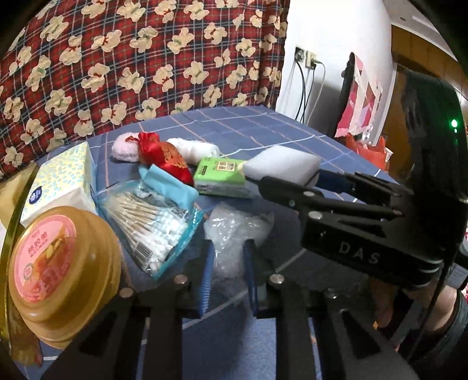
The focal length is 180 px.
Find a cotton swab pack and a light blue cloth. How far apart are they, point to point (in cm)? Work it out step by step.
Cotton swab pack: at (152, 228), depth ≈ 13.5 cm
Light blue cloth: at (171, 188), depth ≈ 16.4 cm
Offset across the image ≈ 3.5 cm
Depth offset = 16.4 - 13.5 = 2.9 cm
Straight-line distance = sqrt(offset across the image^2 + depth offset^2) = sqrt(3.5^2 + 2.9^2) = 4.5 cm
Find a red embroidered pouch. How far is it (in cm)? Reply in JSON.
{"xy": [164, 156], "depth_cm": 17.4}
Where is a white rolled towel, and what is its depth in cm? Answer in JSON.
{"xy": [194, 149], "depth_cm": 23.1}
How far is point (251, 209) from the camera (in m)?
0.194
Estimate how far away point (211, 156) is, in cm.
23.0
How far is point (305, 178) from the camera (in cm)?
13.3
